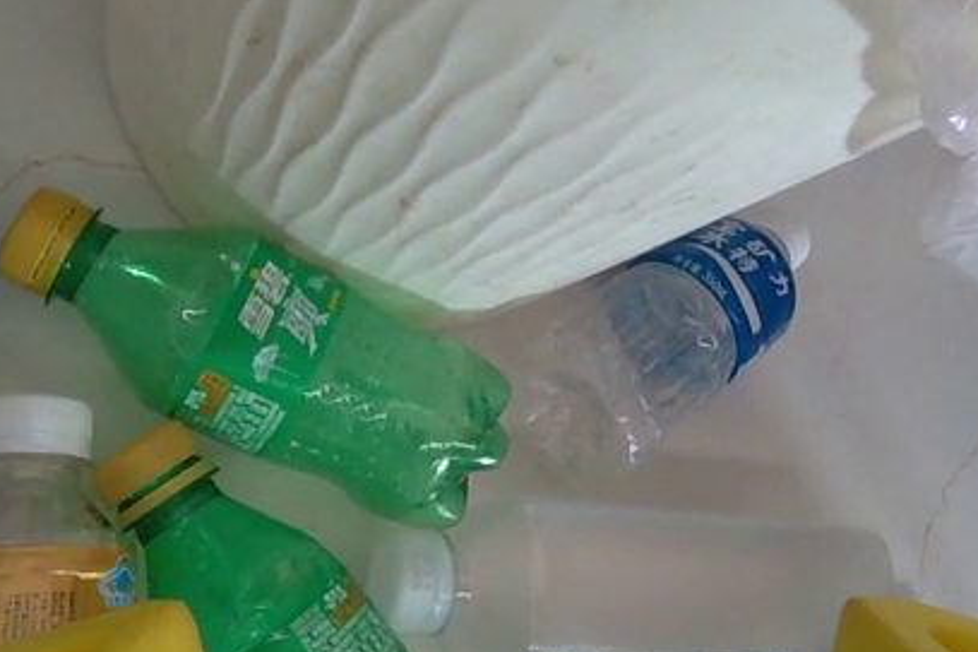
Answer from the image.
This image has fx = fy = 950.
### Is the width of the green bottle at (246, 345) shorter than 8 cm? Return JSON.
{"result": true}

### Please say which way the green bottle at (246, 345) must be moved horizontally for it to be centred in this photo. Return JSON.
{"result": "right"}

